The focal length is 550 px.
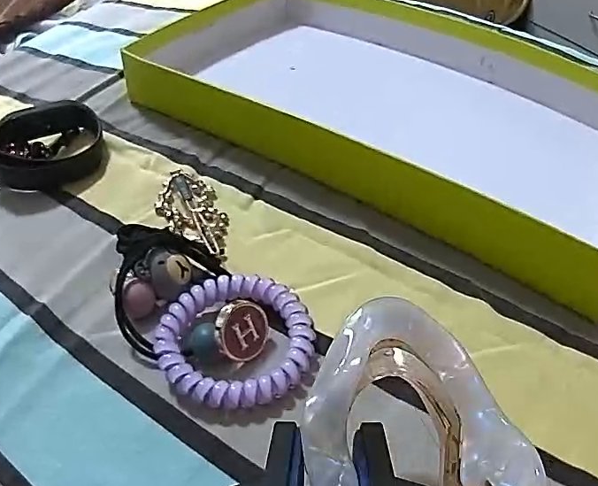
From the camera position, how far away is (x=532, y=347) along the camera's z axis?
7.11 inches

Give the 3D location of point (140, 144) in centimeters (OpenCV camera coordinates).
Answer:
(-8.3, -5.2, 27.4)

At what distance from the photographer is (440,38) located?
32.0 centimetres

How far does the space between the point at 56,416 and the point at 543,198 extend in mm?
224

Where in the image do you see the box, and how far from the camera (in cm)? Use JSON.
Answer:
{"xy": [416, 135], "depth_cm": 27.0}

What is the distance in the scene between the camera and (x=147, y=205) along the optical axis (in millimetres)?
241

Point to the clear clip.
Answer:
[416,463]

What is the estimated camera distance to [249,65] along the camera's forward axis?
32.8 centimetres

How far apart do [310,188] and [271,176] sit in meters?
0.021

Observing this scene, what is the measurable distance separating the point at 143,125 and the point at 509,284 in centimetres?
20.6

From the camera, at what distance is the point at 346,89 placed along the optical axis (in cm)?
30.4

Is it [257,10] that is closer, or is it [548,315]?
[548,315]

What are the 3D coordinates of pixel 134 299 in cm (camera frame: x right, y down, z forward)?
(-5.9, 1.9, 18.9)

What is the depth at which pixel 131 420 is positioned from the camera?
16.6 centimetres

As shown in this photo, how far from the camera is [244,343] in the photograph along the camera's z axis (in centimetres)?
17.8

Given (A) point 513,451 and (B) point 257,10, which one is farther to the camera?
(B) point 257,10

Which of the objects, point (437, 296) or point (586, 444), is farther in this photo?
point (437, 296)

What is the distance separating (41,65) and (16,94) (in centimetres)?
4.1

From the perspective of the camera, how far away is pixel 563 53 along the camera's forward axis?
0.359m
